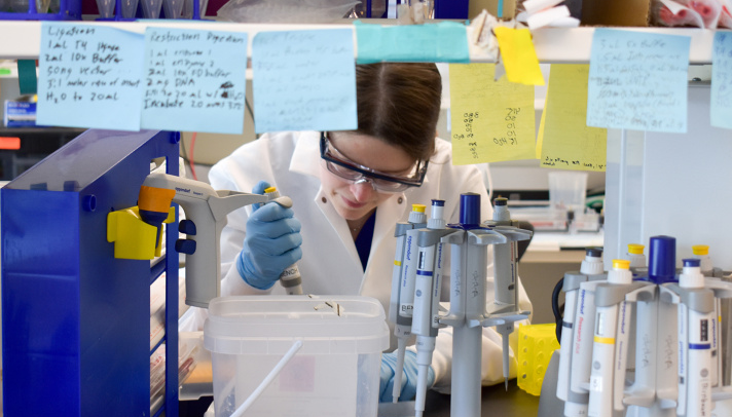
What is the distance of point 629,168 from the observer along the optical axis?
1003 millimetres

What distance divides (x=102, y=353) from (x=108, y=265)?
116 millimetres

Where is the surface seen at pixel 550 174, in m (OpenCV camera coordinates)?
(0.89, -0.17, 3.54)

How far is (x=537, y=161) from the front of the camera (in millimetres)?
3555

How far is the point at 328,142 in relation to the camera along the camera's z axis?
1.51 metres

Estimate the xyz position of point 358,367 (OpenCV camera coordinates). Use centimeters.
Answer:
(-1, 23, 103)

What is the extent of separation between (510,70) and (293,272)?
0.76 meters

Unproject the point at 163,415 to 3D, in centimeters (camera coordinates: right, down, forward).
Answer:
(-34, 35, 121)

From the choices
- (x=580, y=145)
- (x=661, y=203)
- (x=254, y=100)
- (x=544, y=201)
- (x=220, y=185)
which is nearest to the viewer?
(x=254, y=100)

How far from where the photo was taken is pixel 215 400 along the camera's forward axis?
40.9 inches

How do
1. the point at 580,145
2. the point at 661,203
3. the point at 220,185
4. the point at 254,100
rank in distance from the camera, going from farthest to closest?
the point at 220,185
the point at 580,145
the point at 661,203
the point at 254,100

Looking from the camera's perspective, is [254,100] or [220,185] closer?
[254,100]

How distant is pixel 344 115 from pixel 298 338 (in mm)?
376

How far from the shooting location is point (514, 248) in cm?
108

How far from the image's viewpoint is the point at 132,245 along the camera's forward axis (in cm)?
99

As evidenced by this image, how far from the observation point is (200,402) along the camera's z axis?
125 cm

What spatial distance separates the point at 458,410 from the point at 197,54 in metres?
0.60

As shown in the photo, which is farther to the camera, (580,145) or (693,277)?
(580,145)

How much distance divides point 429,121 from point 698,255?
2.57 feet

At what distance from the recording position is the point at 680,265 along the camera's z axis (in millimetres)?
971

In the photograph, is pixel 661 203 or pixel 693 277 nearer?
pixel 693 277

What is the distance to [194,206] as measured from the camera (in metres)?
1.12

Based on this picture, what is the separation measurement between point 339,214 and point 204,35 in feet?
3.84
